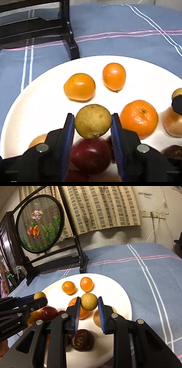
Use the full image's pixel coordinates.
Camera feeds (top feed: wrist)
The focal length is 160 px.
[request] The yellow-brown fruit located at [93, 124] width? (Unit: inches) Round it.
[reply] 1 inch or so.
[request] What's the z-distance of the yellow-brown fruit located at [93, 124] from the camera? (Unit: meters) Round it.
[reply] Roughly 0.11 meters from the viewpoint.
